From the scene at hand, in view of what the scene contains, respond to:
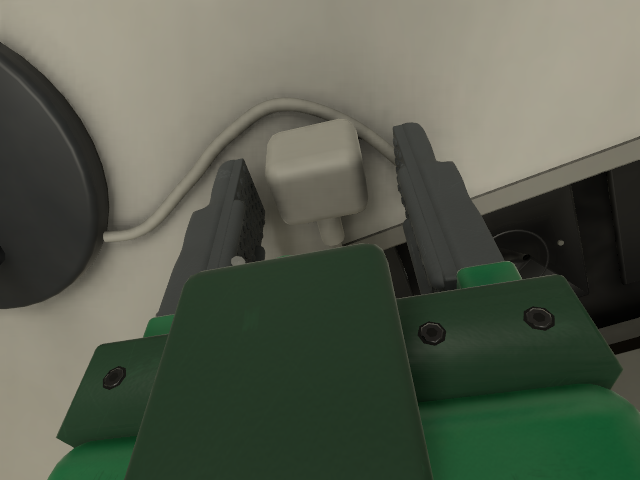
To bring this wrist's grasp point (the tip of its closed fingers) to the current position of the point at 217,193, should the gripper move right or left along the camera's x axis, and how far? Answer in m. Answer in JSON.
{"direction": "left", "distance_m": 0.037}

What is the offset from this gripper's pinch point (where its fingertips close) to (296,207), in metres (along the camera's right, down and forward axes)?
(-0.010, 0.015, -0.009)

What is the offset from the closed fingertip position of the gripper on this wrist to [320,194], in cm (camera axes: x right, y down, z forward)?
(-0.1, 1.0, -1.3)

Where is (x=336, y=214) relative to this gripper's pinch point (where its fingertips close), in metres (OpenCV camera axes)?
(0.005, 0.017, -0.005)

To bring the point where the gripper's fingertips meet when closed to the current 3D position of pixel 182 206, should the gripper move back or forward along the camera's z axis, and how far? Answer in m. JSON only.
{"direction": "forward", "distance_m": 0.037}

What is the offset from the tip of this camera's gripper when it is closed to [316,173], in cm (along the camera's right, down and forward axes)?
(-0.3, 0.4, -2.0)

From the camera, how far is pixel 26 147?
16.7 cm

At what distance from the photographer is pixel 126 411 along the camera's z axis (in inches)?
2.75

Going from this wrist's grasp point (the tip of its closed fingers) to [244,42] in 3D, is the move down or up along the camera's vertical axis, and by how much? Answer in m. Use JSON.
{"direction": "up", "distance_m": 0.055}

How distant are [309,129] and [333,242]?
0.155ft

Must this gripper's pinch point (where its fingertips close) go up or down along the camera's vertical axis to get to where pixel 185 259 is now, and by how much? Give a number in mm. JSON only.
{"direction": "down", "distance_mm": 33}

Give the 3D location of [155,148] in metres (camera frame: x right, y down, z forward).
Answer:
(-0.077, -0.043, 0.181)

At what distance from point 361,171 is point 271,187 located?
33 millimetres

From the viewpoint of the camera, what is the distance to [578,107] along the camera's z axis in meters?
0.167

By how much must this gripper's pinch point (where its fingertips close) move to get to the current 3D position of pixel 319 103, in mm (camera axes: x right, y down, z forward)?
(-2, -33, 14)

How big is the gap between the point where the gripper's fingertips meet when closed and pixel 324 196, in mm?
17

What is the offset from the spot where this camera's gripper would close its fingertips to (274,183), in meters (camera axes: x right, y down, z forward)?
(-0.018, 0.007, -0.017)

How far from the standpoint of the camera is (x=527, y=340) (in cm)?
6.3

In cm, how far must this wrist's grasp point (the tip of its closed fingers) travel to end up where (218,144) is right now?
5.2
